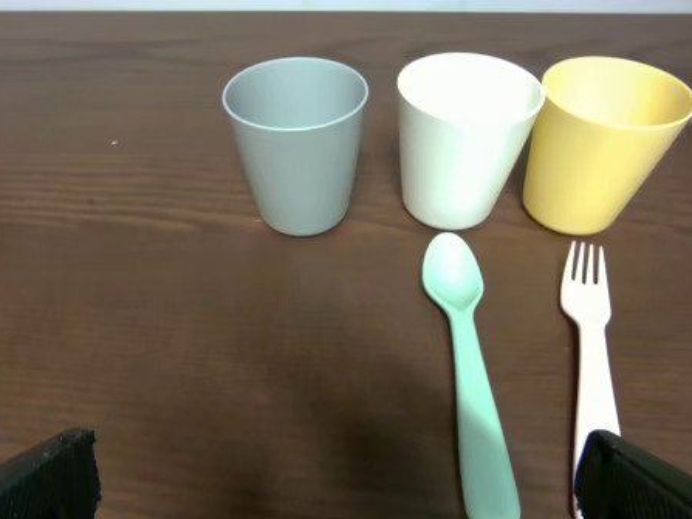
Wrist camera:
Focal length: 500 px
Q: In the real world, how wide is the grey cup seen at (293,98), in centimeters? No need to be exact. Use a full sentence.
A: The estimated width of the grey cup seen at (293,98) is 6cm.
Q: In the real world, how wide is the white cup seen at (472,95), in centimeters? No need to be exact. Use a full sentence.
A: The estimated width of the white cup seen at (472,95) is 7cm.
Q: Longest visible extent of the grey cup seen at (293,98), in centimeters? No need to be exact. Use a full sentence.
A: Lengthwise, the grey cup seen at (293,98) comes in at around 10cm.
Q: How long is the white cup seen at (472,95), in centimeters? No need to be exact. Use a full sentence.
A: The longest side of the white cup seen at (472,95) is approximately 10cm.
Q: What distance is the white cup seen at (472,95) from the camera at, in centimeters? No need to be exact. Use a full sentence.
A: The distance from the camera to the white cup seen at (472,95) is 30cm.
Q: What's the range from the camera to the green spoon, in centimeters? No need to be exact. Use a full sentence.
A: The distance between the lens and the green spoon is 28cm.
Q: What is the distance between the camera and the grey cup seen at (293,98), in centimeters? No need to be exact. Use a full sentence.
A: Looking through the camera, the grey cup seen at (293,98) is about 30cm away.
